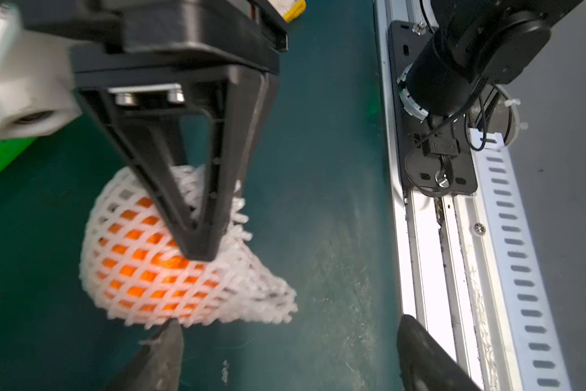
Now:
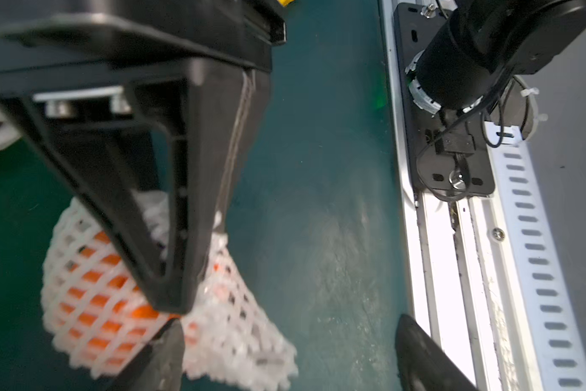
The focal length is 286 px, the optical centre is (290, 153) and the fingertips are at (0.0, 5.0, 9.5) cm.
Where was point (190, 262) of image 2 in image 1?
[217, 217]
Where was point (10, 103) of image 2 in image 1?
[89, 94]
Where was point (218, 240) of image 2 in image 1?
[237, 202]
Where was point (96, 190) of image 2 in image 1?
[146, 161]
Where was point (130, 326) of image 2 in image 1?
[164, 274]
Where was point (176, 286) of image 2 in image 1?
[205, 238]
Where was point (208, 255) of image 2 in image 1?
[230, 214]
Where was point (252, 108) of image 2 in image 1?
[265, 101]
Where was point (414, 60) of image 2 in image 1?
[404, 72]
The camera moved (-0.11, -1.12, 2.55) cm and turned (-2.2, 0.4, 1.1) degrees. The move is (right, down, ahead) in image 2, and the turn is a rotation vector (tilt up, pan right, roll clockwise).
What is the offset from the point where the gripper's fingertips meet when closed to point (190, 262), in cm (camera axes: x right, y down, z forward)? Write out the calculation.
Match in image 1: (217, 217)
Lens distortion: small
Without the rotation = (217, 217) rotated by (2.2, -0.4, -1.1) degrees = (217, 207)
Parallax in y = 207 - 262 = -55 px
Pixels from centre = 207 - 153 = 54 px
Depth = (focal length * move down - pixels from centre * move ahead) / parallax = (286 * (-1.12) - 54 * 2.55) / (-55) = (-320.32 - 137.7) / (-55) = -458.02 / (-55) = 8.3 cm
Right of the camera ~ -2.9 cm
Down from the camera ~ 2.9 cm
From the fingertips = (right, down, depth) - fingertips = (-2.9, 2.9, 8.3) - (0.0, 5.0, 9.5) = (-2.9, -2.1, -1.2) cm
Would closing now pinch that exact spot? no
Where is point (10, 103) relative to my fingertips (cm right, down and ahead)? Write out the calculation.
Match in image 1: (89, 94)
Lens distortion: small
Without the rotation = (89, 94) rotated by (2.2, -0.4, -1.1) degrees = (83, 86)
Parallax in x = 83 - 10 = 73 px
Pixels from centre = 83 - 290 = -207 px
Depth = (focal length * move right - pixels from centre * move ahead) / parallax = (286 * (-0.11) - (-207) * 2.55) / 73 = (-31.46 - (-527.85)) / 73 = 496.39 / 73 = 6.8 cm
Right of the camera = (x - centre x) * depth / focal length = (10 - 290) * 6.8 / 286 = -6.7 cm
Down from the camera = (y - centre y) * depth / focal length = (103 - 153) * 6.8 / 286 = -1.2 cm
From the fingertips = (right, down, depth) - fingertips = (-6.7, -1.2, 6.8) - (0.0, 5.0, 9.5) = (-6.7, -6.2, -2.7) cm
Would closing now pinch that exact spot? no
